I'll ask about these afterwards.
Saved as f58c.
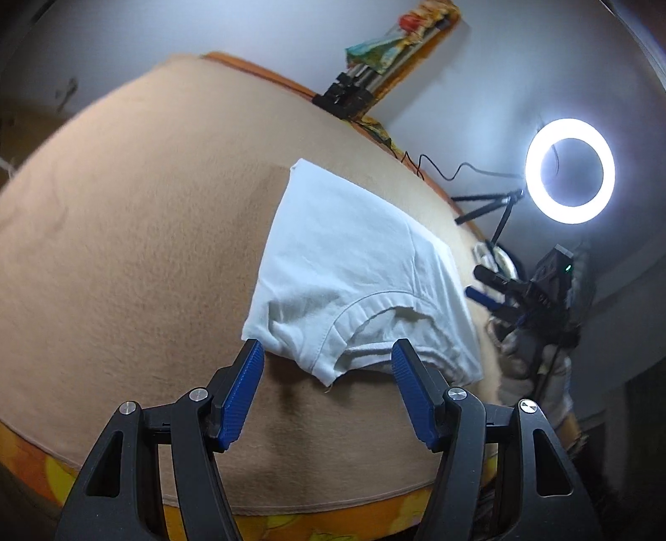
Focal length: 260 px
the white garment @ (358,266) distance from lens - 20.3 centimeters
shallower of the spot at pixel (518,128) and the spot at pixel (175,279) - the spot at pixel (175,279)
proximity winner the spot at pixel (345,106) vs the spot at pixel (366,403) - the spot at pixel (366,403)
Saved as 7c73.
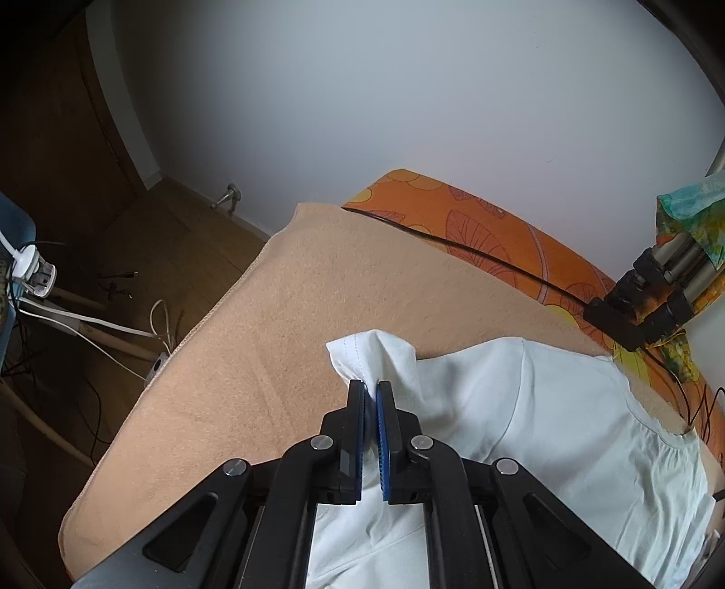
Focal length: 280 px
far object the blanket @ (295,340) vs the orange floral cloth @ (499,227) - the orange floral cloth
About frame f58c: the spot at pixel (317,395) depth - 14.6 centimeters
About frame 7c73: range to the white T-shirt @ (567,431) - 13.7 centimeters
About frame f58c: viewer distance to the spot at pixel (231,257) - 15.5 centimeters
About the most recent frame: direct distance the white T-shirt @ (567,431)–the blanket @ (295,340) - 18.9 centimeters
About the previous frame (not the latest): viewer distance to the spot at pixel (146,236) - 12.3 centimeters
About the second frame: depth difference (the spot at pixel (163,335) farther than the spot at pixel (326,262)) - 34.9 centimeters
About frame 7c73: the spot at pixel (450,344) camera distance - 17.4 centimeters
